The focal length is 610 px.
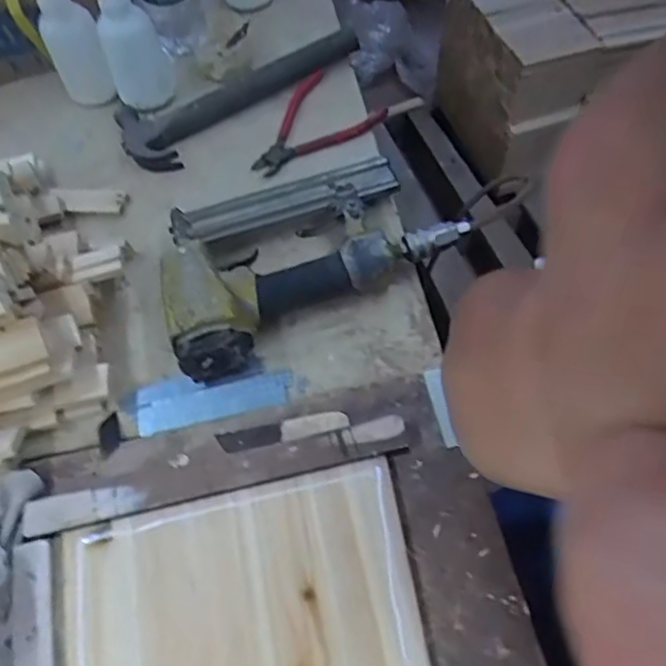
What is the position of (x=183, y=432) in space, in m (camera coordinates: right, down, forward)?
(-0.118, 0.079, 0.480)

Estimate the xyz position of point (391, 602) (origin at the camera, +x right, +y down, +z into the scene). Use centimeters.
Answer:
(3.8, 17.6, 39.7)

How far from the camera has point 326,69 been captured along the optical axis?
0.634 metres

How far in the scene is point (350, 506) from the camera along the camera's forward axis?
16.85 inches

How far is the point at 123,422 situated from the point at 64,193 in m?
0.259

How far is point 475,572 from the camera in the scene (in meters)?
0.407

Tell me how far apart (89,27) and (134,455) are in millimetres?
425

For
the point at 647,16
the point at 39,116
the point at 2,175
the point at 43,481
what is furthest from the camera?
the point at 647,16

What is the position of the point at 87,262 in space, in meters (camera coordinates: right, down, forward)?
(-0.212, -0.061, 0.526)

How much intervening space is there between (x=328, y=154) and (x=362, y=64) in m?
1.050

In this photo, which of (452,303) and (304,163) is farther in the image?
(452,303)

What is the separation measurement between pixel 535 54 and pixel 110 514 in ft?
3.794

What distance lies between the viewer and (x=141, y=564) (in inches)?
16.70

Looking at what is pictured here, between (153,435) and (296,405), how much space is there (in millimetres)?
115

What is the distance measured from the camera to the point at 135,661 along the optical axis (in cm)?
39.3

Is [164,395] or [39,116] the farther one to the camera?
[39,116]

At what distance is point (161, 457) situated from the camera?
0.469m

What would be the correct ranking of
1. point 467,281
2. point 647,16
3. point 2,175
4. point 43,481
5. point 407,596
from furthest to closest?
1. point 467,281
2. point 647,16
3. point 2,175
4. point 43,481
5. point 407,596

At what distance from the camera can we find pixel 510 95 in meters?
1.022

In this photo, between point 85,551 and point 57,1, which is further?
point 57,1

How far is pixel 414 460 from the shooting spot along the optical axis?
0.448m

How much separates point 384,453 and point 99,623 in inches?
8.82

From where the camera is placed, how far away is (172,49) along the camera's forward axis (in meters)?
0.702
